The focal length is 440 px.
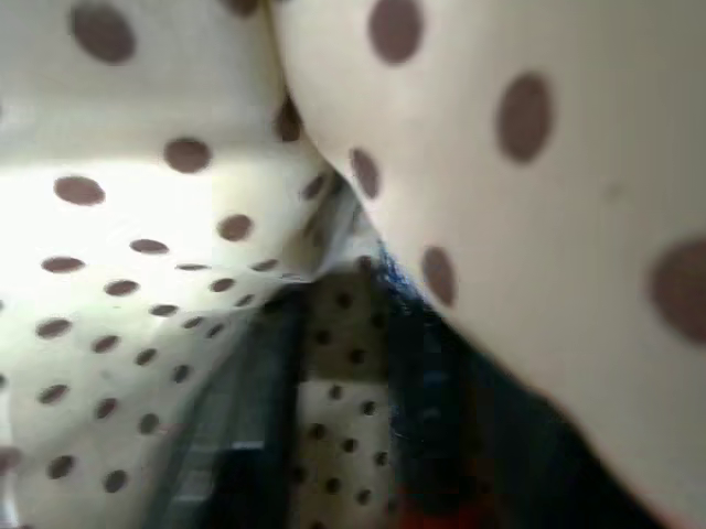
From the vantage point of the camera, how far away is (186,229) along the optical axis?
6.2cm

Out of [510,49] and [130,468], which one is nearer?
[510,49]

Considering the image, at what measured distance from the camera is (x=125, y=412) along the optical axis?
0.081 metres

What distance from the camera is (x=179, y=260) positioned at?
2.64 inches

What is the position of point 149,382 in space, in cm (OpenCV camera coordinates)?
(-3.8, 2.3, 8.3)

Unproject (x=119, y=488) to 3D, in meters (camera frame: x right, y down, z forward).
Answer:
(-0.043, 0.042, 0.080)

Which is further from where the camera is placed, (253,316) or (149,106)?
(253,316)

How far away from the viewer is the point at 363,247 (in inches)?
3.75

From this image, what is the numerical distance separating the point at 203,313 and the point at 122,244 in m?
0.024

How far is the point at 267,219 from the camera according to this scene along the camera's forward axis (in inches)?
2.59

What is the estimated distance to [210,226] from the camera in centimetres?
6.3

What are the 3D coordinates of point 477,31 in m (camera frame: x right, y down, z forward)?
(0.015, -0.028, 0.051)

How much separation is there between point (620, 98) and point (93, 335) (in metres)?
0.084

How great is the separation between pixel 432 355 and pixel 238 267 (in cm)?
3.7

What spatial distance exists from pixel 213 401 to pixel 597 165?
0.063 metres

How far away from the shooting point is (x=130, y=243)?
0.062 m

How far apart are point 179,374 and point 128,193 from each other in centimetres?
4.2

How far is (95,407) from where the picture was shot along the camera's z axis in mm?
78

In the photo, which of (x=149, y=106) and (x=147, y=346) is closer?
(x=149, y=106)

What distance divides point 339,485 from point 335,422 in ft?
0.043

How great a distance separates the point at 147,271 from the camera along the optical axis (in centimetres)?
6.8
